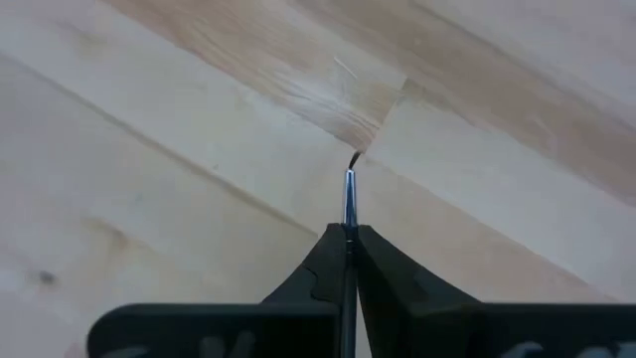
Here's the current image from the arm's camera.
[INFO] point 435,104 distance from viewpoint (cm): 15.3
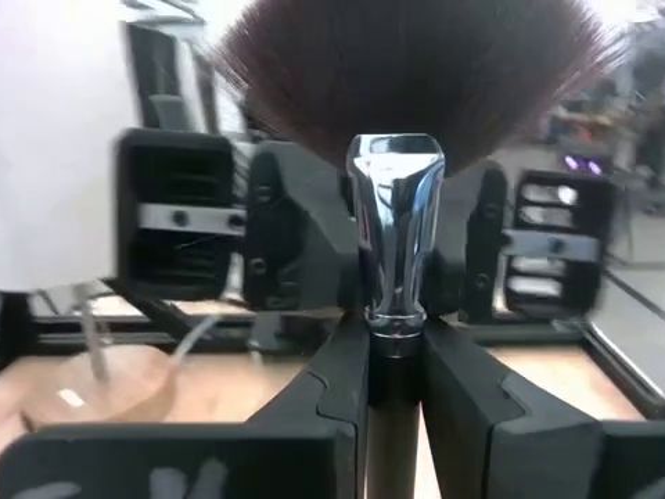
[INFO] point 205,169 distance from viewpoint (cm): 16.9
